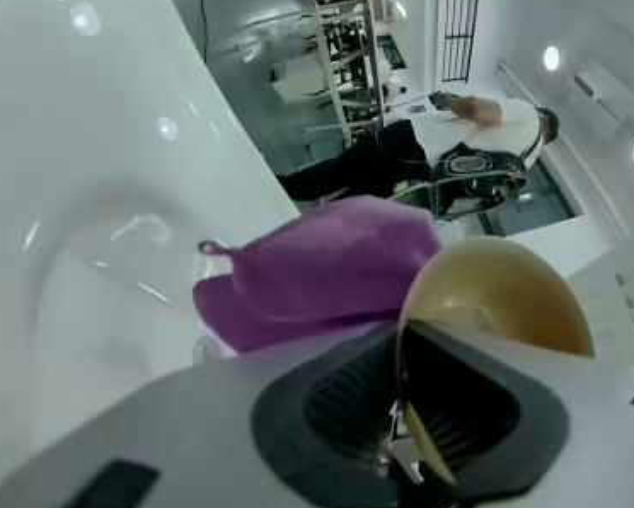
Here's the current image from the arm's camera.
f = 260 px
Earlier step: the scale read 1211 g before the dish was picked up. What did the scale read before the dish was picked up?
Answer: 1211 g
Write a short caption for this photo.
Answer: A gripper holds a yellowish dish by its rim next to a purple cloth item and a white basin.
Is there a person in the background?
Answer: Yes, there is.
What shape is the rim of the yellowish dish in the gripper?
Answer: Round
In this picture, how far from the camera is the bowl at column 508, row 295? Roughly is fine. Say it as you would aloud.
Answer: twelve centimetres
